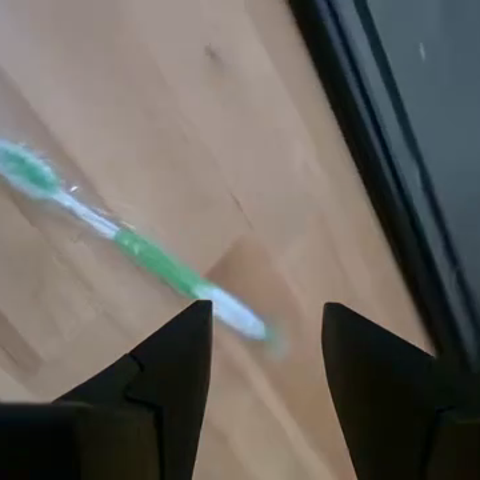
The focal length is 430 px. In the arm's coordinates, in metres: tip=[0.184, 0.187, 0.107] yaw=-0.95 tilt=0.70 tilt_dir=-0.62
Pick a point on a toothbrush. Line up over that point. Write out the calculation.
Toothbrush: at (10, 158)
Where the gripper would land: (92, 260)
Gap right in the picture: about -0.031 m
Gap up in the picture: about 0.046 m
Picture right, in the arm's axes = (cos(yaw), sin(yaw)) = (cos(-0.95), sin(-0.95)) = (0.582, -0.813)
Picture up, in the arm's axes = (-sin(yaw), cos(yaw)) = (0.813, 0.582)
Move = gap right * picture right + gap up * picture up = -0.031 * (0.582, -0.813) + 0.046 * (0.813, 0.582) = (0.019, 0.052) m
Goal = tip + move = (0.184, 0.187) + (0.019, 0.052) = (0.203, 0.239) m
Distance to move = sqrt(0.019^2 + 0.052^2) = 0.055 m
Lined up before the move (within 0.02 m)? 0.055 >= 0.02, so no
